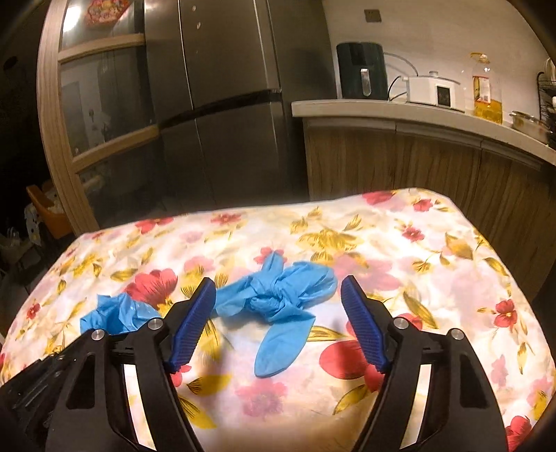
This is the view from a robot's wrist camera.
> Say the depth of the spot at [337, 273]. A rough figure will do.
19 cm from the camera.
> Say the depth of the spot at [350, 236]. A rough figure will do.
25 cm from the camera.
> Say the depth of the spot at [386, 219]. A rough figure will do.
27 cm from the camera.
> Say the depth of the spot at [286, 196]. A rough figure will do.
73 cm from the camera.
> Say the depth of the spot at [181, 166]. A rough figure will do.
95 cm from the camera.
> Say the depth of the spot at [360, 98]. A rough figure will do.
73 cm from the camera.
